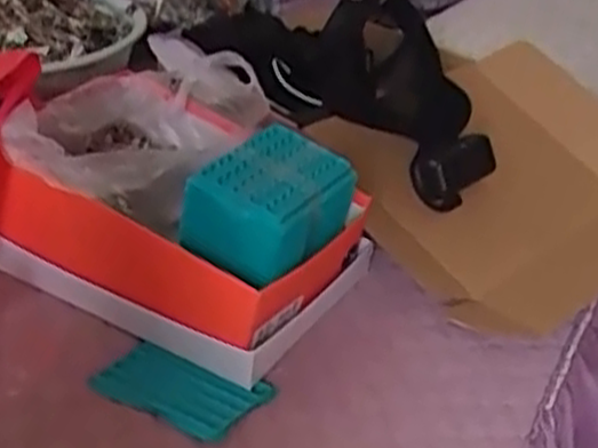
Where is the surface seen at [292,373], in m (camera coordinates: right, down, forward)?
(-0.006, 0.122, 0.721)

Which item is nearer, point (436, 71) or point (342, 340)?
point (342, 340)

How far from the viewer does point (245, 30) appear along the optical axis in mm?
1198

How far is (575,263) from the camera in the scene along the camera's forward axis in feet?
3.581

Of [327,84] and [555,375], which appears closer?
[555,375]

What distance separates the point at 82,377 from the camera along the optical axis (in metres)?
0.700

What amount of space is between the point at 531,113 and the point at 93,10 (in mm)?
541

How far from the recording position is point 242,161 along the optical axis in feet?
2.341

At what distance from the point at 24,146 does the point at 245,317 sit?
21.8 centimetres

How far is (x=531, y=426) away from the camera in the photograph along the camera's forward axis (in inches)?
28.87

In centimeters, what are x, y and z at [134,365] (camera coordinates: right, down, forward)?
(-13.2, 11.3, 71.0)

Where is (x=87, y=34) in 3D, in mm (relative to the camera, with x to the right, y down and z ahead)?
(-249, -223, 1035)

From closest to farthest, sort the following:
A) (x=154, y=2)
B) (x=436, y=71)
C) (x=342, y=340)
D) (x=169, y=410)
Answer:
(x=169, y=410), (x=342, y=340), (x=436, y=71), (x=154, y=2)

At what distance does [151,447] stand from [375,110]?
19.66 inches

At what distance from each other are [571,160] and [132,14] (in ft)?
1.851

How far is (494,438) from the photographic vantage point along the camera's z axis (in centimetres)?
70.6

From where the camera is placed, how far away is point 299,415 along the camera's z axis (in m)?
0.681

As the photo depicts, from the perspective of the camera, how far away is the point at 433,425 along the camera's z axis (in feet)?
2.273

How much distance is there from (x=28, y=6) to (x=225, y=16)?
301mm

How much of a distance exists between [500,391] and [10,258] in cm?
43.9

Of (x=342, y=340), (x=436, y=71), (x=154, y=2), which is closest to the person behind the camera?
(x=342, y=340)

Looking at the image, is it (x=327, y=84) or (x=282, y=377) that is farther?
(x=327, y=84)

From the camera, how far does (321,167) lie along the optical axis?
0.736m
